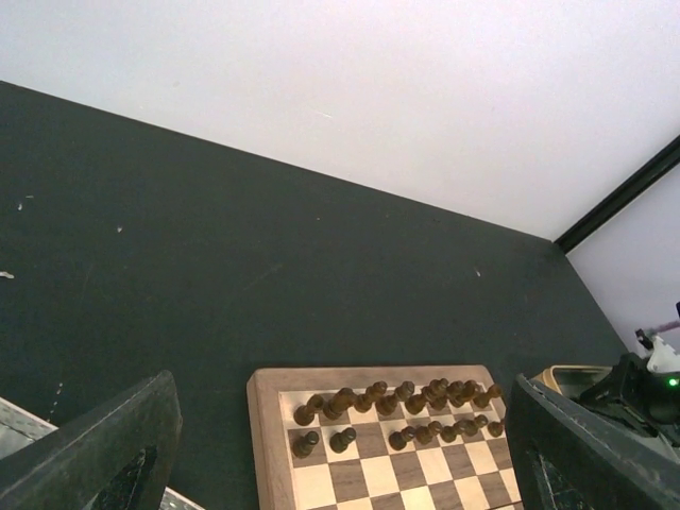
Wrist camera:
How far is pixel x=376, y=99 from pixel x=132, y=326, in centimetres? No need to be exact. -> The straight-line distance between pixel x=376, y=99 and pixel x=132, y=326 is 45 centimetres.
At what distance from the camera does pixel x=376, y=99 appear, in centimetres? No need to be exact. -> Pixel x=376, y=99 lies at roughly 61 centimetres from the camera.
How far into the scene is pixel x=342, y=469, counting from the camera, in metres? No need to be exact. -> Relative to the camera, pixel x=342, y=469 sits at a depth of 0.34 metres.
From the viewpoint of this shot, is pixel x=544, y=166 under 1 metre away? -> yes
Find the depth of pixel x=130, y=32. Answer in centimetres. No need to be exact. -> Pixel x=130, y=32 sits 49 centimetres from the camera.
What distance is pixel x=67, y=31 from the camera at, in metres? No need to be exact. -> Pixel x=67, y=31 is at a depth of 0.48 metres.
